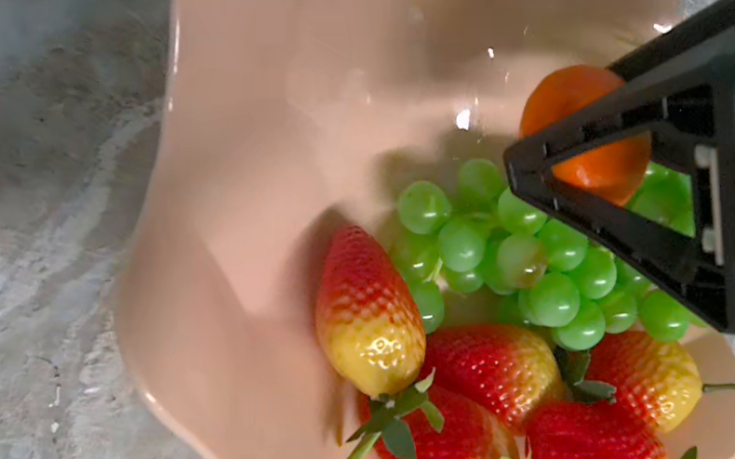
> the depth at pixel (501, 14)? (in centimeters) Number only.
25.5
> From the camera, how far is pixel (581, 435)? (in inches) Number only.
8.3
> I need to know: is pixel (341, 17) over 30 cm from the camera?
no
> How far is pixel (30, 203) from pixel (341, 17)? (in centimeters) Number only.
11.0
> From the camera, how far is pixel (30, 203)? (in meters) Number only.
0.208
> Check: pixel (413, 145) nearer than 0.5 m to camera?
yes
